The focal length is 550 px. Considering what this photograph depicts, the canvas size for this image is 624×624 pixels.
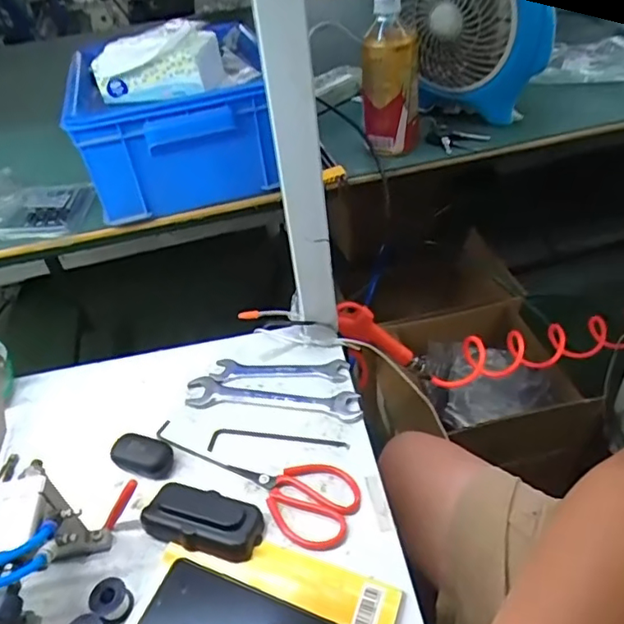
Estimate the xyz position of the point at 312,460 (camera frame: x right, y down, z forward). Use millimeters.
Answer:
(0, 147, 548)

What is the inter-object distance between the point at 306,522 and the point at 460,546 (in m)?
0.209

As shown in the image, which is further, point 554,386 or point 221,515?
point 554,386

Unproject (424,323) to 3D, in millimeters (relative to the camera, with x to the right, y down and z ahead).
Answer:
(232, 23, 1138)

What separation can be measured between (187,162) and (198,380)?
24.9 cm

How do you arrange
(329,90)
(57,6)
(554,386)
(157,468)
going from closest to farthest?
1. (157,468)
2. (329,90)
3. (554,386)
4. (57,6)

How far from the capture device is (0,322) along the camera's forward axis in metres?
1.865

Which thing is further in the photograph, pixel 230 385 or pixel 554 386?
pixel 554 386

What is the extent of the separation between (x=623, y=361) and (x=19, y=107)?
51.49 inches

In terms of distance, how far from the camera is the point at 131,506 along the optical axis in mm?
533

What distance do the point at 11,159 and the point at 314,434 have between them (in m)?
1.044

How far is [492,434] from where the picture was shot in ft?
3.167

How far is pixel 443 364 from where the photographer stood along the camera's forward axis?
1116 millimetres

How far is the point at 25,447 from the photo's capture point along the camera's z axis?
1.963 feet

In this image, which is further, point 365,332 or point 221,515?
point 365,332

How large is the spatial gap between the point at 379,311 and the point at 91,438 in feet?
2.693

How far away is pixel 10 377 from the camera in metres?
0.633

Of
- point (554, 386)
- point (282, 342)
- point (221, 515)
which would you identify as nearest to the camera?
point (221, 515)

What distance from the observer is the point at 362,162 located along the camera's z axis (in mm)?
741

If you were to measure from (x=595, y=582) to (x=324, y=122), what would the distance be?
65.1 centimetres

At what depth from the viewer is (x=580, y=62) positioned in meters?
0.931

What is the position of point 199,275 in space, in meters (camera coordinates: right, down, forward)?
(-0.329, -0.107, 1.629)

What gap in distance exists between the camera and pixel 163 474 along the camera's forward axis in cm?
54.7
